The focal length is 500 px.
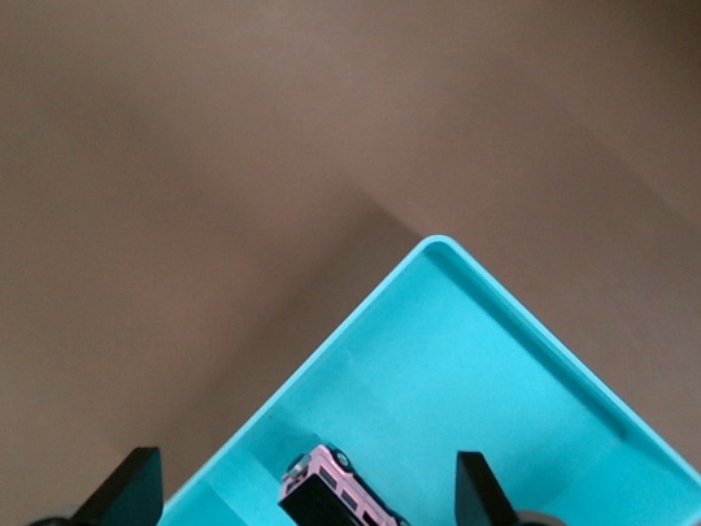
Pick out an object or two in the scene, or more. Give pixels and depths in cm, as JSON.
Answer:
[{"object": "bin floor", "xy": [487, 369], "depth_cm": 40.4}, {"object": "jeep", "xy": [351, 525], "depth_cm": 37.8}]

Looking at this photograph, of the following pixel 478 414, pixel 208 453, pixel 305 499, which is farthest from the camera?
pixel 208 453

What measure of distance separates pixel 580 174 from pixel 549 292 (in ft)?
0.308

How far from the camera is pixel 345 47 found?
0.405m

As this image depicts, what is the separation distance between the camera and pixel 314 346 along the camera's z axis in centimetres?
42.6

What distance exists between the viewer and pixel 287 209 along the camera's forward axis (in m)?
0.421

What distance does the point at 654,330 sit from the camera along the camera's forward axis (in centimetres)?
38.7

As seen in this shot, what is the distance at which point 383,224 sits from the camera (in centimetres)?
41.0

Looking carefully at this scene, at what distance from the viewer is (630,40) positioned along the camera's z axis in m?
0.376

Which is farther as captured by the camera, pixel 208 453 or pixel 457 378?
pixel 208 453

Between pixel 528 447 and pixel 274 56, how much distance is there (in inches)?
14.95

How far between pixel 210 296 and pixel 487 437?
0.857ft

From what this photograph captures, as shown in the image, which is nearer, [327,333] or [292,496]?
[292,496]

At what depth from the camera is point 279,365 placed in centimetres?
43.1

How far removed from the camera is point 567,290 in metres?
0.394

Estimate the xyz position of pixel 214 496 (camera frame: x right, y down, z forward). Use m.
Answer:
(-0.122, 0.210, 0.442)

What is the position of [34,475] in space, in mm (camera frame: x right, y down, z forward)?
(-307, 207, 473)

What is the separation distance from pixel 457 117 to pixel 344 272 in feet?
0.498
